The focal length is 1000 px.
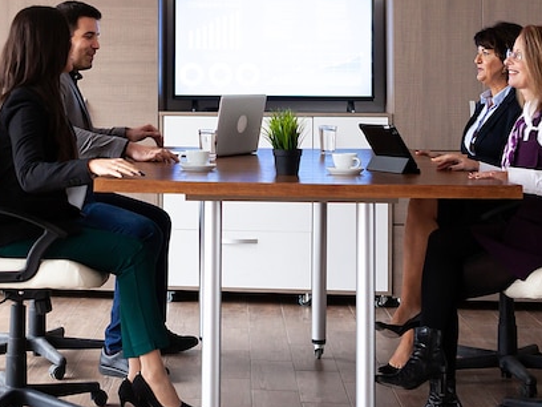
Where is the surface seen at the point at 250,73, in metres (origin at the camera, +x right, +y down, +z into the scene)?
(-0.11, -0.71, 5.48)

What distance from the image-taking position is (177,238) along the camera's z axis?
17.3 feet

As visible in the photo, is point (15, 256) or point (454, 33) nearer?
point (15, 256)

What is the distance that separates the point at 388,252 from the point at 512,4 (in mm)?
1420

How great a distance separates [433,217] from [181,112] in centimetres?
184

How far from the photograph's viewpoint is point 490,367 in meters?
3.89

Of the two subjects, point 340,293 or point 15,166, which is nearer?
point 15,166

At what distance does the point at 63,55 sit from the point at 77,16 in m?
0.73

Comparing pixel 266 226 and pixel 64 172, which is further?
pixel 266 226

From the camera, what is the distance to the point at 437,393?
10.2ft

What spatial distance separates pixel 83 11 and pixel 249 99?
780mm

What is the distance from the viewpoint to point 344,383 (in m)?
3.76

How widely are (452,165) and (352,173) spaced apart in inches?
16.5

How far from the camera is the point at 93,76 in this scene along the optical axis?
527 cm

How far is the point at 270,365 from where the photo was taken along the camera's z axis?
13.2 feet

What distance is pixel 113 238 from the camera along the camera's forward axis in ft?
10.4

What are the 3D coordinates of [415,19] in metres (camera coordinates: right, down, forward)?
(0.74, -0.95, 5.13)

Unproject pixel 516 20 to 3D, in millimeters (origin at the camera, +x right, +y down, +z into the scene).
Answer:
(1258, -938, 5109)

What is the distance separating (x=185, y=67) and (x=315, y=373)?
221 cm

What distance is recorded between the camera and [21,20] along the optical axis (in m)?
3.17

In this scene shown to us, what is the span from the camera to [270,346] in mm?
4345
